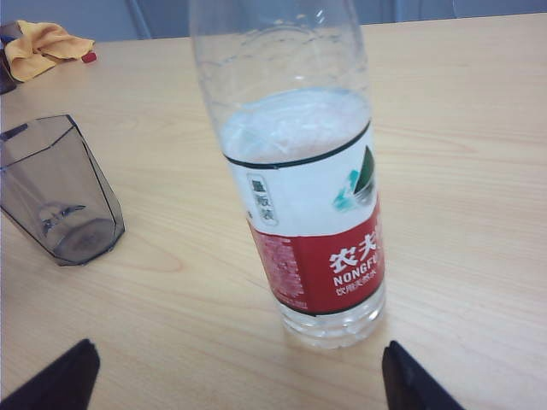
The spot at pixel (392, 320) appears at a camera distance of 22 cm.
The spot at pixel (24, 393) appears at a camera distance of 8 cm.
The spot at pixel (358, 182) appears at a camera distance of 15 cm.
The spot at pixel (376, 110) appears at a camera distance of 43 cm.
